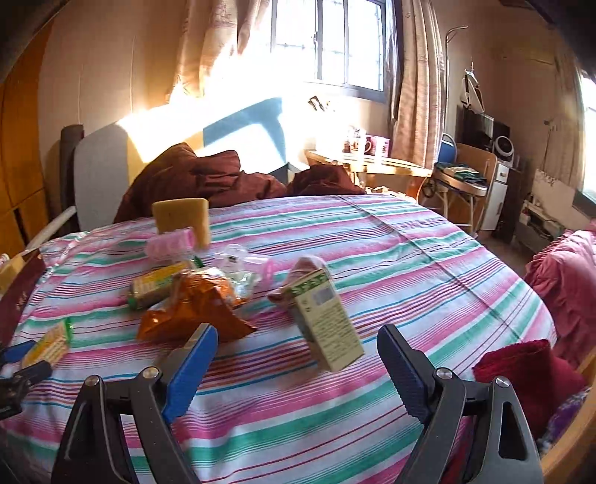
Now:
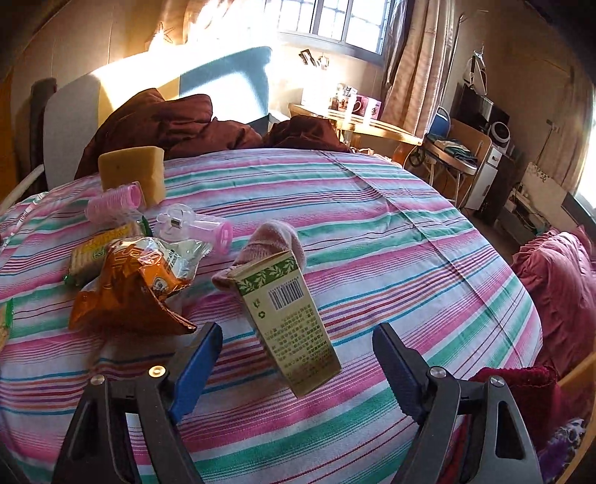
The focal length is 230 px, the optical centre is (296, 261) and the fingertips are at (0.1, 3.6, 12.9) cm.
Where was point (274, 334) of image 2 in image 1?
[316, 322]
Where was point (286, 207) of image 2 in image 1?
[314, 246]
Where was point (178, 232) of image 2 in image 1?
[235, 265]
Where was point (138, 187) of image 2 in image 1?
[192, 232]
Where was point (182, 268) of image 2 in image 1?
[241, 291]
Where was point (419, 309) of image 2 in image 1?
[428, 315]
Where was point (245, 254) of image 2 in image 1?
[289, 279]
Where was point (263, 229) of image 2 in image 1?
[300, 260]
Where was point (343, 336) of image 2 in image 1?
[366, 337]
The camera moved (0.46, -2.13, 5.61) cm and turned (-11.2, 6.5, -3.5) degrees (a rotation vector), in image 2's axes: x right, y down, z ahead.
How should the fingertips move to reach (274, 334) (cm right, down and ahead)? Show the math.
In image 1: (316, 322)
Lens distortion: small
With the camera's turn undone = (316, 322) rotated by (11.2, -6.5, 3.5) degrees = (287, 276)
Parallax in y = 276 - 334 = -58 px
Pixels from centre = 276 - 261 = 15 px
Depth = (focal length * move down - pixels from centre * move ahead) / parallax = (230 * (-2.13) - 15 * 5.61) / (-58) = (-489.9 - 84.15) / (-58) = -574.05 / (-58) = 9.9 cm
Right of the camera: about -1.0 cm
Down from the camera: about 3.3 cm
From the fingertips = (right, down, depth) - fingertips = (-1.0, 3.3, 9.9) - (0.1, 3.6, 12.9) = (-1.1, -0.3, -3.0) cm
Is that point where the fingertips would close? maybe
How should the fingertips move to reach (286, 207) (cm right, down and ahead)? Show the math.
In image 1: (314, 246)
Lens distortion: small
With the camera's turn undone = (314, 246) rotated by (11.2, -6.5, 3.5) degrees = (290, 200)
Parallax in y = 200 - 207 = -7 px, too small to triangulate
Depth by eye: about 27.6 cm
Right of the camera: about -1.3 cm
Down from the camera: about -6.7 cm
From the fingertips = (right, down, depth) - fingertips = (-1.3, -6.7, 27.6) - (0.1, 3.6, 12.9) = (-1.4, -10.3, 14.7) cm
Is that point where the fingertips would close? no
